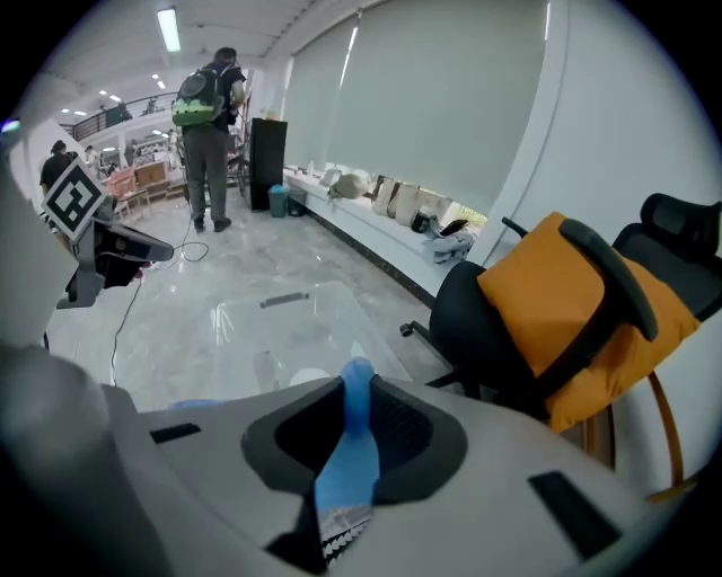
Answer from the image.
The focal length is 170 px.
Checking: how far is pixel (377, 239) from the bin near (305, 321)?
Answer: 817 millimetres
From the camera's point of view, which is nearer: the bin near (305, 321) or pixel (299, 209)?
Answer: The bin near (305, 321)
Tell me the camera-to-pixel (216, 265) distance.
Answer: 954 millimetres
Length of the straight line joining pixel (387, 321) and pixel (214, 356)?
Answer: 833 millimetres
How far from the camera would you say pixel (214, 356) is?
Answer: 558 millimetres
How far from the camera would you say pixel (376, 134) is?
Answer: 1074 millimetres
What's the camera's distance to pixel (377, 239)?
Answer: 1202 millimetres
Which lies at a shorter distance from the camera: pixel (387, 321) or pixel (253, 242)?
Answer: Pixel (387, 321)
